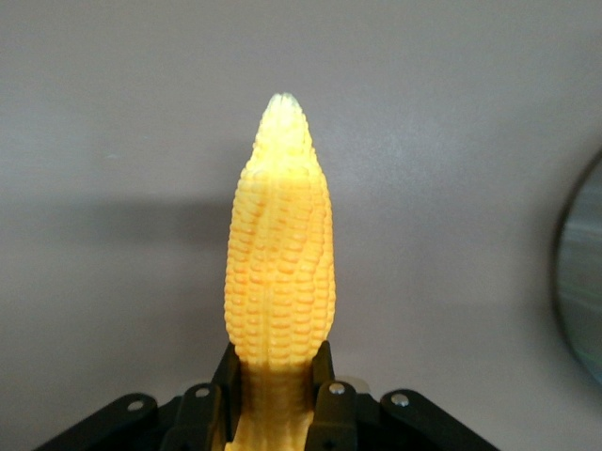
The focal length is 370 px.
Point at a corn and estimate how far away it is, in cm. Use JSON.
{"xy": [278, 315], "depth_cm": 13.4}
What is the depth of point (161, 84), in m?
0.220
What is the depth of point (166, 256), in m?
0.230
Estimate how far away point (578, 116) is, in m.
0.233
